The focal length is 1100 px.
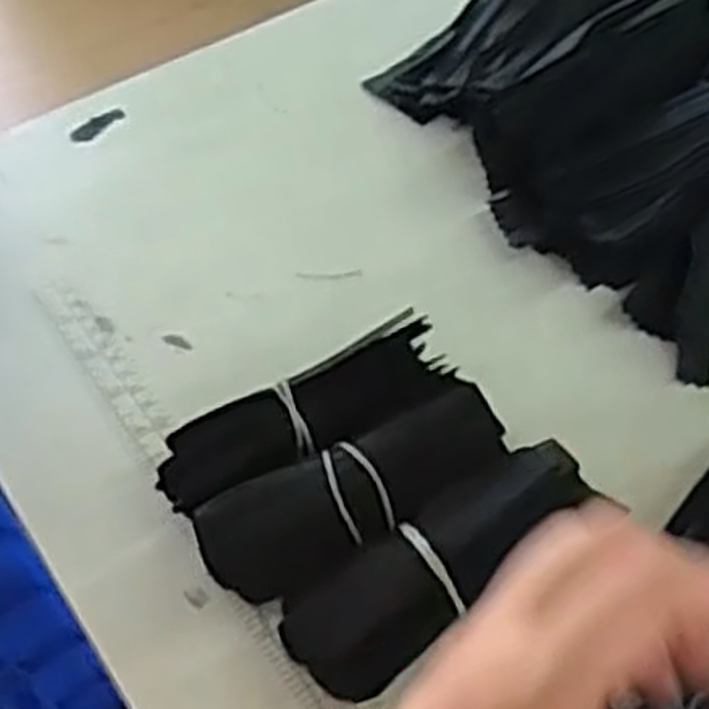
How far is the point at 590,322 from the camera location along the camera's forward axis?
488 millimetres

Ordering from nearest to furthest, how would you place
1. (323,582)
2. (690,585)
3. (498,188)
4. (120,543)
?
1. (690,585)
2. (323,582)
3. (120,543)
4. (498,188)

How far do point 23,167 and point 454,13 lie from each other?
0.23 meters

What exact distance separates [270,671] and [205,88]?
34.3 cm

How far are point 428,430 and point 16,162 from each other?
0.29m

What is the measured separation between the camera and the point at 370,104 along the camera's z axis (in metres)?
0.60

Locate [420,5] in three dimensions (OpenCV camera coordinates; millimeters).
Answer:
(38, -191, 622)

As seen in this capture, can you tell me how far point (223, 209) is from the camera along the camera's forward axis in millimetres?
563

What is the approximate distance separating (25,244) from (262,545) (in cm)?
23.4

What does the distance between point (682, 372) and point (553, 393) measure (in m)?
0.06

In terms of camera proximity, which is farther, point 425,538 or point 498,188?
point 498,188

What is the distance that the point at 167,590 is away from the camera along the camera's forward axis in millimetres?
428

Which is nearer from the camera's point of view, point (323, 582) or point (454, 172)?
point (323, 582)

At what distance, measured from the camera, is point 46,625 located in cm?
68.7

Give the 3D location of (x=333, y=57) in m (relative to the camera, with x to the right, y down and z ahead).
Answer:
(-0.009, -0.163, 0.628)

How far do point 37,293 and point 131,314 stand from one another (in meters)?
0.05

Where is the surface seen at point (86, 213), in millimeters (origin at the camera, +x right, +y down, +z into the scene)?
(-129, -68, 575)

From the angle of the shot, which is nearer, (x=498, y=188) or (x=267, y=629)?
(x=267, y=629)

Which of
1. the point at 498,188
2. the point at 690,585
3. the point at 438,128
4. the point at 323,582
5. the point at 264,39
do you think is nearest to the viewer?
the point at 690,585

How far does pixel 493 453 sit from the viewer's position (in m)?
0.41

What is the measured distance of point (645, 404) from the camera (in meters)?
0.45

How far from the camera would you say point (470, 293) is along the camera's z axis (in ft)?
1.67

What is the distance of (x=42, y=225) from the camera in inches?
22.54
